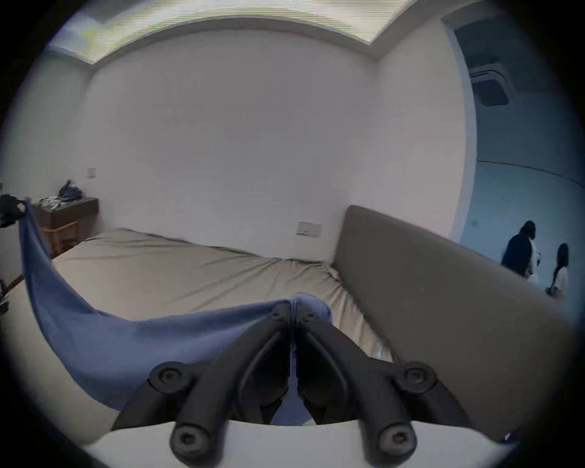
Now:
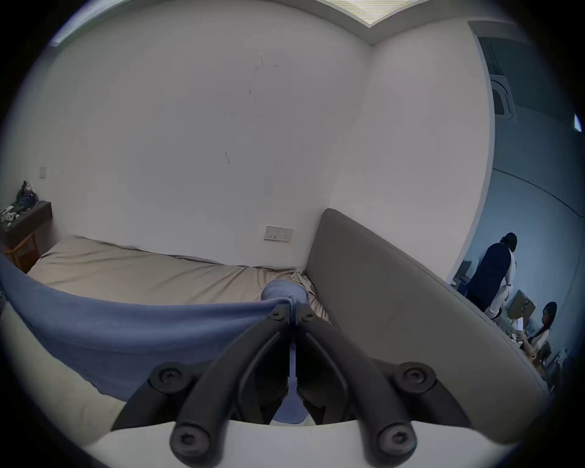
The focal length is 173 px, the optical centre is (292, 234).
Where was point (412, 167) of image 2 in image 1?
[412, 156]
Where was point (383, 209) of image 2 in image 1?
[394, 195]
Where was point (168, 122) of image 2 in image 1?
[214, 136]
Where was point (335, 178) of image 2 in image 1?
[355, 179]
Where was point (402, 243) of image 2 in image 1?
[410, 218]
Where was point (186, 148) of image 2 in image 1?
[230, 156]
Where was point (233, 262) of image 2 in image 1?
[269, 255]
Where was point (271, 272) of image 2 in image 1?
[302, 264]
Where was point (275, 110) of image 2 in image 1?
[300, 125]
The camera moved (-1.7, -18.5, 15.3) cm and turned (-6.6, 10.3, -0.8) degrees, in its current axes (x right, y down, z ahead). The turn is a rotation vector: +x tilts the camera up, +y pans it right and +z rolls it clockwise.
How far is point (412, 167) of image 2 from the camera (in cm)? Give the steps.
Match in image 1: (412, 156)
Lens distortion: too large to triangulate
Estimated depth ≈ 56.5 cm
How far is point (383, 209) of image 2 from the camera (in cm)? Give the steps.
Match in image 1: (394, 195)
Lens distortion: too large to triangulate
Estimated depth ≈ 70.8 cm
